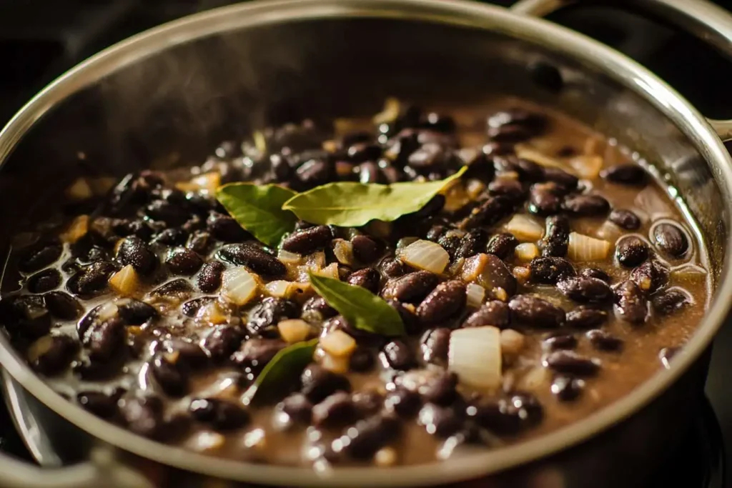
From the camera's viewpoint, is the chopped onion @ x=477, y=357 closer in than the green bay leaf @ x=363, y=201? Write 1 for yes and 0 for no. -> 1
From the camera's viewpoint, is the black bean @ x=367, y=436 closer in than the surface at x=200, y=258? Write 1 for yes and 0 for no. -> 1
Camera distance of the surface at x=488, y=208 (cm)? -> 36.6
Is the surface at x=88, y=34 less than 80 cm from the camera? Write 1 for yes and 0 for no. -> 1
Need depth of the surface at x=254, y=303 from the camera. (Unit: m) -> 0.341
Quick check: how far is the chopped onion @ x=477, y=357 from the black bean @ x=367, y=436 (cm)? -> 3.8
